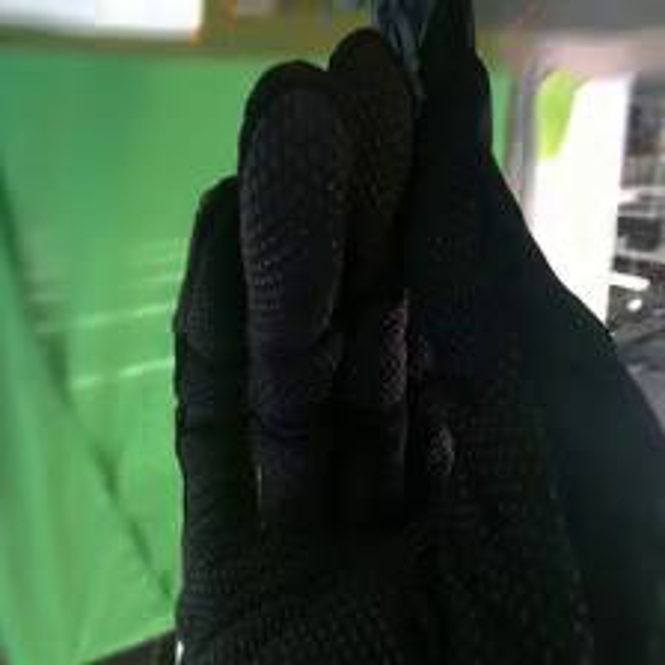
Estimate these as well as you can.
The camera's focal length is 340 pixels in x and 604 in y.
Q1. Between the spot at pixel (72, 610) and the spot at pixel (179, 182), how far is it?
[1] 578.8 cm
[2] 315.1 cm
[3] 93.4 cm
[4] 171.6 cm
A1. [3] 93.4 cm

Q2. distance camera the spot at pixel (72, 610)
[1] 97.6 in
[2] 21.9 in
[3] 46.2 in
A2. [3] 46.2 in

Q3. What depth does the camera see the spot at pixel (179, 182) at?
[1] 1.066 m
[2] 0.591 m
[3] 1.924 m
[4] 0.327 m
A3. [1] 1.066 m

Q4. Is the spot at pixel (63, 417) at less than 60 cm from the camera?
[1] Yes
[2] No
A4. [2] No

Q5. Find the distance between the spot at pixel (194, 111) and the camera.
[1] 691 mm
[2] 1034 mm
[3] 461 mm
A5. [2] 1034 mm

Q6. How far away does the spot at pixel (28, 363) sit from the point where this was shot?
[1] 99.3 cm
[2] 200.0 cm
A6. [1] 99.3 cm

